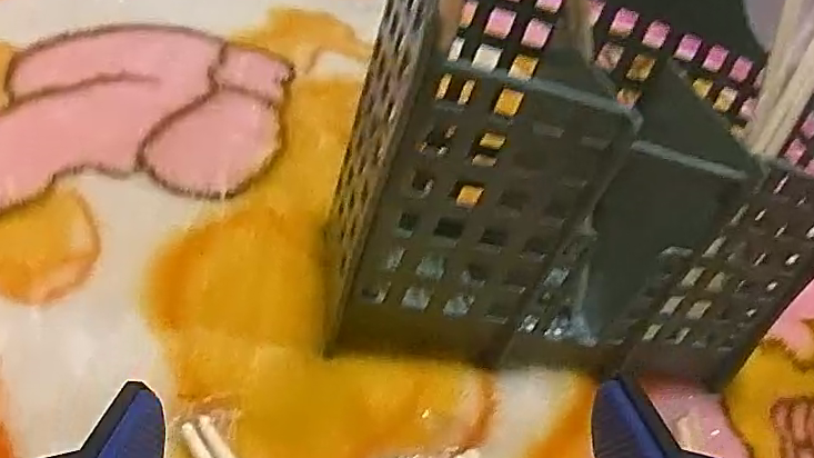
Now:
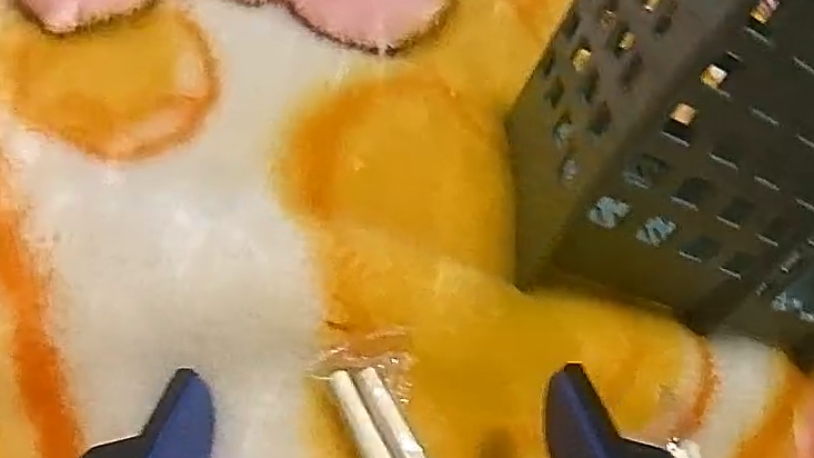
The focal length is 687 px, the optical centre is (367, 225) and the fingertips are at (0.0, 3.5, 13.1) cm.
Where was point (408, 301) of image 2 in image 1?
[233, 375]
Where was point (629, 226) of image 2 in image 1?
[392, 299]
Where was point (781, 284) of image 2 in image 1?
[546, 319]
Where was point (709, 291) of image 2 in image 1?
[490, 335]
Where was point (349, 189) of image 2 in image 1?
[196, 304]
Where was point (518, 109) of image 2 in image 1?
[330, 221]
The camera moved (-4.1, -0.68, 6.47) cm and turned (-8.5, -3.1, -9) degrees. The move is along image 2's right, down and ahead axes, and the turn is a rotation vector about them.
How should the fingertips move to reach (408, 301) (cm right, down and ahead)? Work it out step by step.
In image 1: (233, 375)
Lens distortion: small
With the camera's turn undone = (233, 375) rotated by (8.5, 3.1, 9) degrees = (260, 251)
Shift in x = 260 - 408 = -148 px
Pixels from centre = 260 - 367 = -107 px
Depth = (focal length * move right - pixels from centre * move ahead) / shift = (687 * (-4.1) - (-107) * 6.47) / (-148) = (-2816.7 - (-692.29)) / (-148) = -2124.41 / (-148) = 14.4 cm
Right of the camera = (x - centre x) * depth / focal length = (408 - 367) * 14.4 / 687 = 0.9 cm
Down from the camera = (y - centre y) * depth / focal length = (301 - 225) * 14.4 / 687 = 1.6 cm
Offset = (right, down, depth) - fingertips = (0.9, 1.6, 14.4) - (0.0, 3.5, 13.1) = (0.9, -1.9, 1.3) cm
Between the fingers? no
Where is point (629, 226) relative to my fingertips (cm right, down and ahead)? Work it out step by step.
In image 1: (392, 299)
Lens distortion: small
With the camera's turn undone = (392, 299) rotated by (8.5, 3.1, 9) degrees = (425, 203)
Shift in x = 425 - 629 = -204 px
Pixels from centre = 425 - 367 = 58 px
Depth = (focal length * move right - pixels from centre * move ahead) / shift = (687 * (-4.1) - 58 * 6.47) / (-204) = (-2816.7 - 375.26) / (-204) = -3191.96 / (-204) = 15.6 cm
Right of the camera: about 6.3 cm
Down from the camera: about 0.0 cm
Offset = (right, down, depth) - fingertips = (6.3, 0.0, 15.6) - (0.0, 3.5, 13.1) = (6.3, -3.5, 2.5) cm
Between the fingers? no
